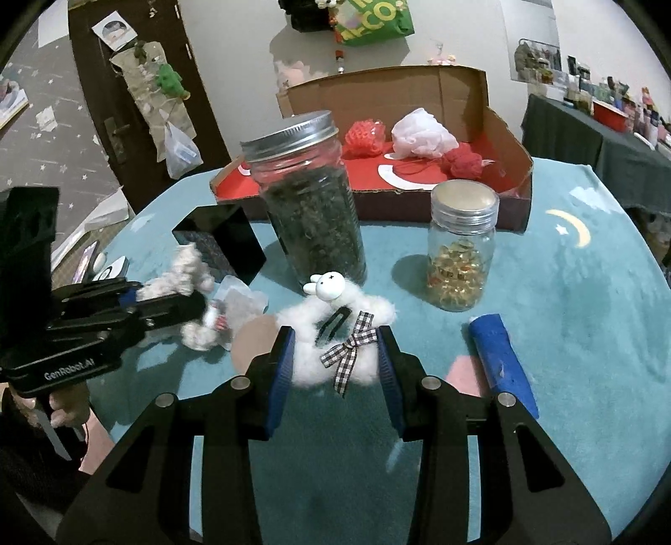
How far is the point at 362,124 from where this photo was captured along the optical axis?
1.165ft

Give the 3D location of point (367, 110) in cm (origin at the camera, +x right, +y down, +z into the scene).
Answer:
(5.9, -27.4, 39.1)

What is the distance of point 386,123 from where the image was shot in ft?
1.304

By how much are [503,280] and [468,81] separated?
13.23 inches

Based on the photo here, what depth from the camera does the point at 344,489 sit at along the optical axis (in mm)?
96

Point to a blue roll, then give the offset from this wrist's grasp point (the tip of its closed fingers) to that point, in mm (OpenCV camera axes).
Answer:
(503, 361), offset (91, 14, -18)

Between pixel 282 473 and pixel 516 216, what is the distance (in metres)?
0.259

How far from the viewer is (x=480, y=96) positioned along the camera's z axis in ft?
0.971

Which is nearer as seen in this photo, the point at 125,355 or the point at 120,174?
the point at 125,355

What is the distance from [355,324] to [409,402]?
0.050 m

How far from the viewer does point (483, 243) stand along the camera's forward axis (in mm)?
125

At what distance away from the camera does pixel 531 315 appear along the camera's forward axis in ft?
0.455

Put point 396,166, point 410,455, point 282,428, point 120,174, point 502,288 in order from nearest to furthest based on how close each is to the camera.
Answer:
1. point 410,455
2. point 282,428
3. point 502,288
4. point 396,166
5. point 120,174

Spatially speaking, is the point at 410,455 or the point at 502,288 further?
the point at 502,288

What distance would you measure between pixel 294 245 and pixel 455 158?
0.234 metres

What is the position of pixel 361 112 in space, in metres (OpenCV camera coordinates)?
(0.050, -0.273, 0.397)

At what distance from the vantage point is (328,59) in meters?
0.974

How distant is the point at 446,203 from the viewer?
122 mm

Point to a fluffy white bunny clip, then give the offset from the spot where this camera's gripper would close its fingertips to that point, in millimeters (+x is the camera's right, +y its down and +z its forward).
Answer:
(310, 356), offset (-11, 4, -18)
